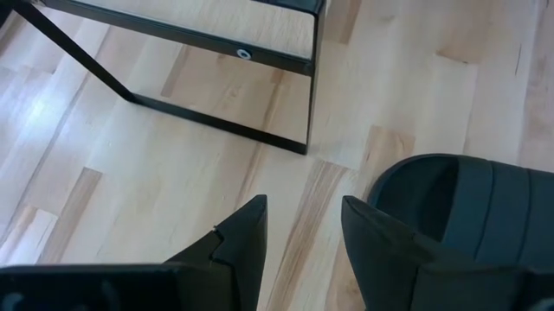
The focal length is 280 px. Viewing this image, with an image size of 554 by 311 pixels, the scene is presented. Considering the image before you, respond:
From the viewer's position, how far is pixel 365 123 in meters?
0.277

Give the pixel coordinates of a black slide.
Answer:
[472,212]

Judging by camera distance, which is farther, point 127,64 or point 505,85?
point 127,64

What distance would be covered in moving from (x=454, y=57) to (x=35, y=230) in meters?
0.459

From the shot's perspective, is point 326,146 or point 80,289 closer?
point 80,289

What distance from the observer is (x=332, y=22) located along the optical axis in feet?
1.009

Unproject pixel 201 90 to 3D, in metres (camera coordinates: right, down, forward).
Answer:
(-0.084, -0.073, 0.301)

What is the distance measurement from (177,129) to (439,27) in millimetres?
298

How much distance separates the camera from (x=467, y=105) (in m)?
0.273

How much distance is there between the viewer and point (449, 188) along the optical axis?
219mm

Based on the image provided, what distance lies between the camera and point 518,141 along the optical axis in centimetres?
26.1

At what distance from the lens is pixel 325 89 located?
289mm

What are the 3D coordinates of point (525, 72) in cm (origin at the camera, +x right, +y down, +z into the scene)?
(24.6, -8.6, 27.7)

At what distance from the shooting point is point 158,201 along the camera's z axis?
0.275 meters

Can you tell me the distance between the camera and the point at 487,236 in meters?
0.192

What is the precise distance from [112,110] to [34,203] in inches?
4.82

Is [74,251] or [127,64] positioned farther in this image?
[127,64]

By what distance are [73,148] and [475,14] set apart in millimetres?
454
